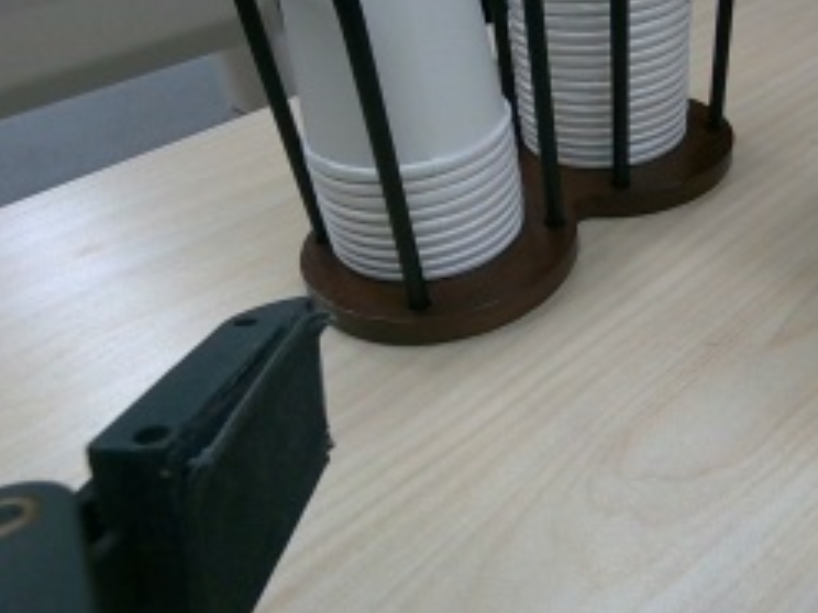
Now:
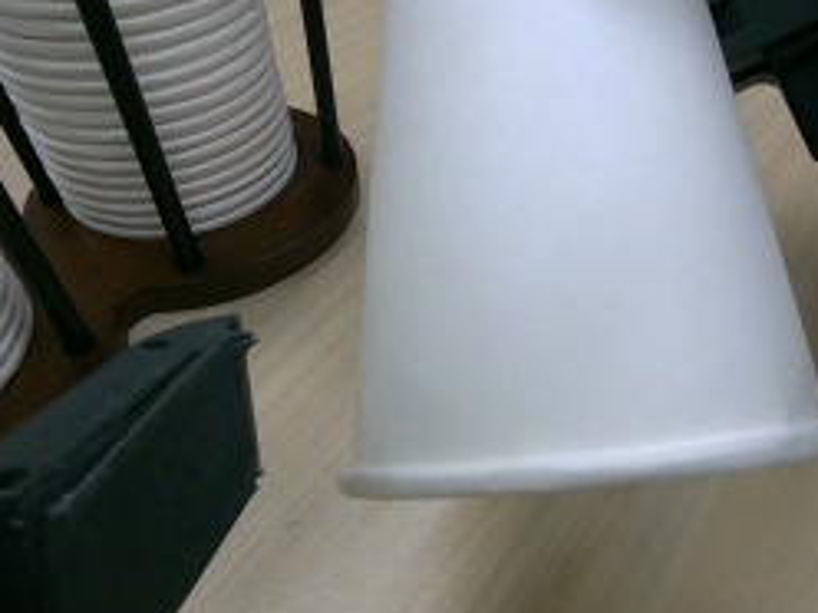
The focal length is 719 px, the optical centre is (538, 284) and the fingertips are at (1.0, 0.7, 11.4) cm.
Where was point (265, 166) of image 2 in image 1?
[673, 122]
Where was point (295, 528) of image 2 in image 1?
[715, 347]
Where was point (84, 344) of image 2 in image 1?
[558, 223]
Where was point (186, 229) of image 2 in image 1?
[625, 159]
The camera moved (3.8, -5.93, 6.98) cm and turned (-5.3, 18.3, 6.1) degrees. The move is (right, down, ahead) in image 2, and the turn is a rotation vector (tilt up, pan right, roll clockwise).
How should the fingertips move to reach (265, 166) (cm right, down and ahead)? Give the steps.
Match in image 1: (673, 122)
Lens distortion: small
With the camera's turn undone = (673, 122) rotated by (5.3, -18.3, -6.1) degrees = (420, 50)
Shift in x = 420 - 265 = 155 px
Pixels from centre = 420 - 538 = -118 px
Depth = (focal length × move right - pixels from centre × move ahead) / shift = (719 × 3.8 - (-118) × 6.98) / 155 = (2732.2 - (-823.64)) / 155 = 3555.84 / 155 = 22.9 cm
Right of the camera = (x - centre x) × depth / focal length = (265 - 538) × 22.9 / 719 = -8.7 cm
Down from the camera = (y - centre y) × depth / focal length = (166 - 284) × 22.9 / 719 = -3.8 cm
From the fingertips = (right, down, depth) - fingertips = (-8.7, -3.8, 22.9) - (1.0, 0.7, 11.4) = (-9.7, -4.5, 11.5) cm
Between the fingers? no
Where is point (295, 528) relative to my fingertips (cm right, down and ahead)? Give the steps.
Match in image 1: (715, 347)
Lens distortion: small
With the camera's turn undone = (715, 347) rotated by (5.3, -18.3, -6.1) degrees = (484, 273)
Shift in y = 273 - 528 = -255 px
Pixels from centre = 273 - 284 = -11 px
Depth = (focal length × move down - pixels from centre × move ahead) / shift = (719 × (-5.93) - (-11) × 6.98) / (-255) = (-4263.67 - (-76.78)) / (-255) = -4186.89 / (-255) = 16.4 cm
Right of the camera = (x - centre x) × depth / focal length = (295 - 538) × 16.4 / 719 = -5.5 cm
Down from the camera = (y - centre y) × depth / focal length = (528 - 284) × 16.4 / 719 = 5.6 cm
From the fingertips = (right, down, depth) - fingertips = (-5.5, 5.6, 16.4) - (1.0, 0.7, 11.4) = (-6.5, 4.9, 5.0) cm
Between the fingers? no
